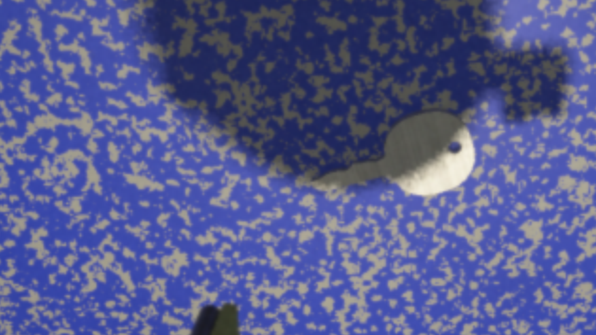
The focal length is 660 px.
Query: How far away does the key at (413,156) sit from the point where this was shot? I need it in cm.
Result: I'd say 19.1 centimeters.
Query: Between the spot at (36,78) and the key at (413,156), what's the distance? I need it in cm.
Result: Roughly 11.0 centimeters.
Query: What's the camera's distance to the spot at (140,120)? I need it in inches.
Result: I'd estimate 7.8 inches.
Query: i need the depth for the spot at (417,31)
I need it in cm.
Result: Close to 18.0 centimeters.
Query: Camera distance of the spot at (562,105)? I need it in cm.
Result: Close to 18.4 centimeters.
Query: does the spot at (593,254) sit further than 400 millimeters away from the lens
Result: No.
